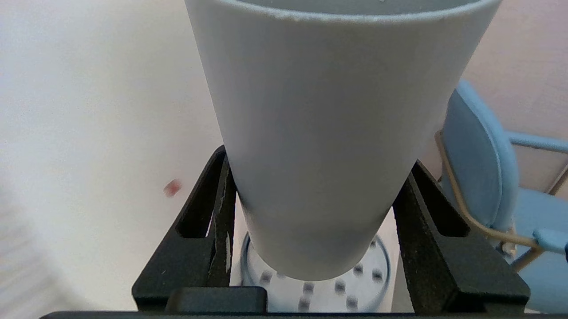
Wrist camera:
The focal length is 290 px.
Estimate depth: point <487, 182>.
0.619 m
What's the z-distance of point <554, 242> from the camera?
0.543 m
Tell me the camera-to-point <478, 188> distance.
0.658 m
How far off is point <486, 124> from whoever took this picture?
0.637 m
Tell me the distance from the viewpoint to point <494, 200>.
0.598 m
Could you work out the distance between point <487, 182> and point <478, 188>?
0.044 m
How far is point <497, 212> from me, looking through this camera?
0.594 m
